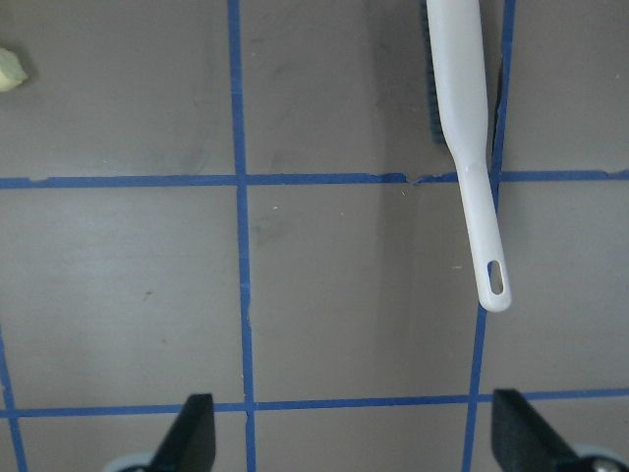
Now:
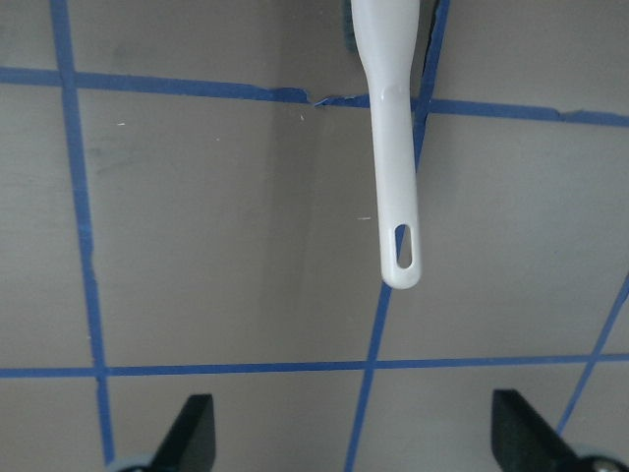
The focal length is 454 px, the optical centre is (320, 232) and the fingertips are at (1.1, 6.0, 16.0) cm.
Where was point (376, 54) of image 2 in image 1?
[460, 141]
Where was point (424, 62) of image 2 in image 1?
[492, 146]
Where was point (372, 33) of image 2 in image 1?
[455, 128]
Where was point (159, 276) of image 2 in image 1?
[297, 322]
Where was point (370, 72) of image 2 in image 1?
[455, 153]
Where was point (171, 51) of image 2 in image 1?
[310, 155]
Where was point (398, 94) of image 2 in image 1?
[478, 167]
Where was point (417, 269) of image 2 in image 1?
[508, 295]
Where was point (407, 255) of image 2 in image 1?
[498, 285]
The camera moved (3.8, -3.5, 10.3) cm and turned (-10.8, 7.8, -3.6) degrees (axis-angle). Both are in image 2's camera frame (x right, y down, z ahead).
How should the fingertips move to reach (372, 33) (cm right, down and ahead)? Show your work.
In image 1: (455, 128)
Lens distortion: small
Corrected for the turn = (455, 128) rotated by (10.8, -7.8, 3.6) degrees = (405, 45)
Parallax in x = 405 − 372 = 33 px
Pixels from centre = 405 − 320 = 85 px
Depth = (focal length × move right − pixels from centre × move ahead) ÷ parallax = (454 × 3.8 − 85 × 10.3) ÷ 33 = (1725.2 − 875.5) ÷ 33 = 849.7 ÷ 33 = 25.7 cm
Right of the camera = (x − centre x) × depth ÷ focal length = (372 − 320) × 25.7 ÷ 454 = 2.9 cm
Down from the camera = (y − centre y) × depth ÷ focal length = (33 − 232) × 25.7 ÷ 454 = -11.3 cm
Offset = (right, down, depth) − fingertips = (2.9, -11.3, 25.7) − (1.1, 6.0, 16.0) = (1.8, -17.3, 9.7) cm
Is that point where the fingertips would close? no
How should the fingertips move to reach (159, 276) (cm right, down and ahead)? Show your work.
In image 1: (297, 322)
Lens distortion: small
Corrected for the turn = (297, 322) rotated by (10.8, -7.8, 3.6) degrees = (232, 232)
Parallax in x = 232 − 159 = 73 px
Pixels from centre = 232 − 320 = -88 px
Depth = (focal length × move right − pixels from centre × move ahead) ÷ parallax = (454 × 3.8 − (-88) × 10.3) ÷ 73 = (1725.2 − (-906.4)) ÷ 73 = 2631.6 ÷ 73 = 36.0 cm
Right of the camera = (x − centre x) × depth ÷ focal length = (159 − 320) × 36.0 ÷ 454 = -12.8 cm
Down from the camera = (y − centre y) × depth ÷ focal length = (276 − 232) × 36.0 ÷ 454 = 3.5 cm
Offset = (right, down, depth) − fingertips = (-12.8, 3.5, 36.0) − (1.1, 6.0, 16.0) = (-13.9, -2.5, 20.0) cm
Is that point where the fingertips would close? no
